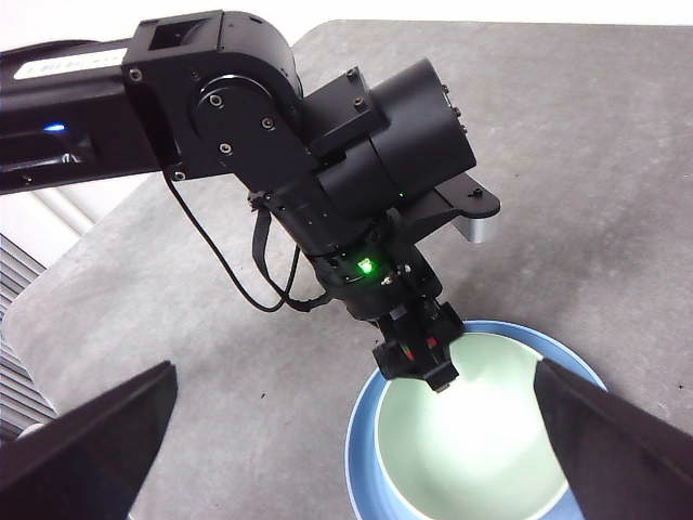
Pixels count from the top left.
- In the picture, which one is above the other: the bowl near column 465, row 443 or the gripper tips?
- In the picture, the gripper tips are above the bowl near column 465, row 443.
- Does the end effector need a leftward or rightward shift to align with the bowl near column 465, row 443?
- Going by the photo, right.
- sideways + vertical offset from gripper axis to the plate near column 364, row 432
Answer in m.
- You'd move 0.007 metres to the right and 0.201 metres down.
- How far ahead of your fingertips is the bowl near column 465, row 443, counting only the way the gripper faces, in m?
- Looks like 0.187 metres.
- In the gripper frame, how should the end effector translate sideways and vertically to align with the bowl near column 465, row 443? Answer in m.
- Aligning the claw with the bowl near column 465, row 443 in the gripper frame takes 0.081 metres to the right and 0.189 metres down.
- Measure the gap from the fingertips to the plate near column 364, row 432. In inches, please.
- Looks like 11.5 inches.
